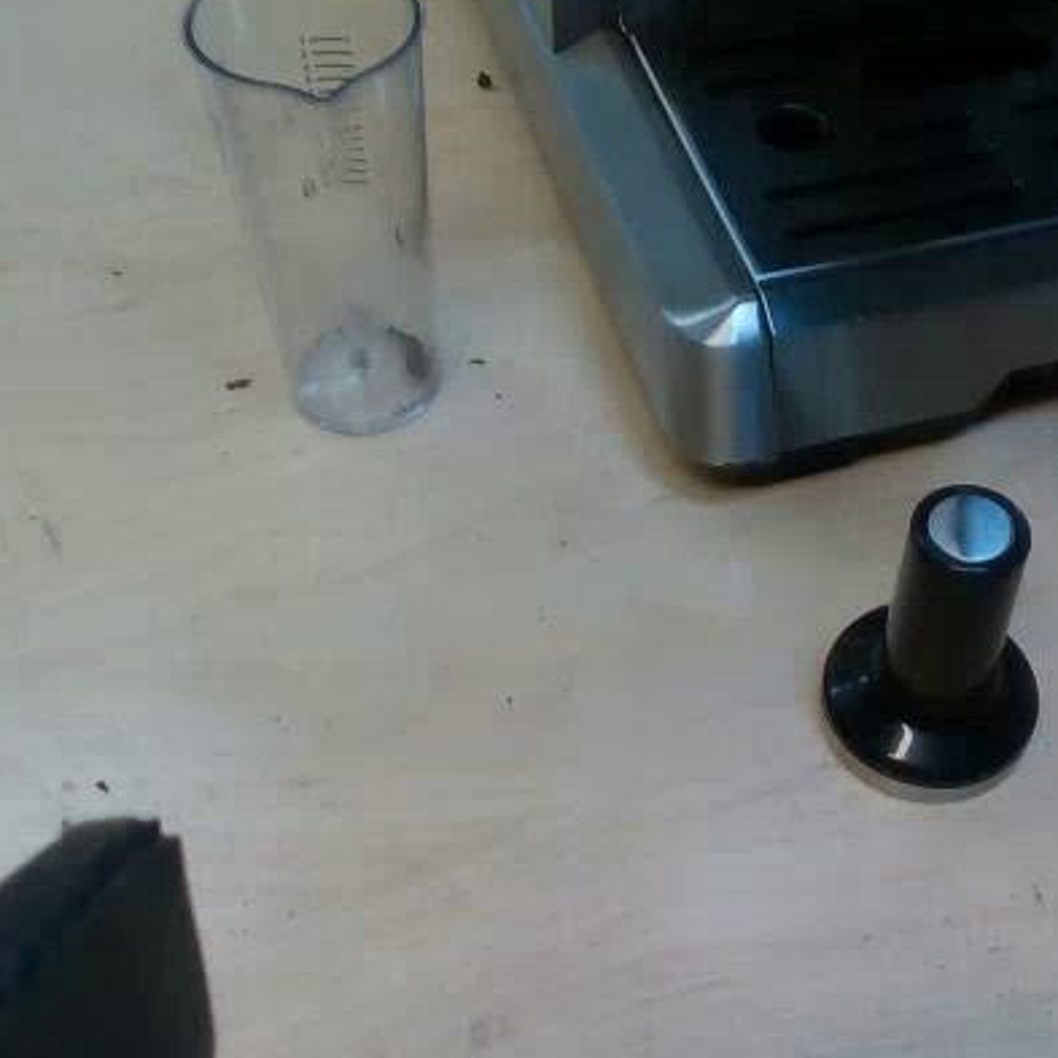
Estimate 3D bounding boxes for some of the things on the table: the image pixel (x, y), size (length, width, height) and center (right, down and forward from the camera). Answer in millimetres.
- black coffee tamper: [930, 695]; [48, 37, 68]; [90, 26, 347] mm

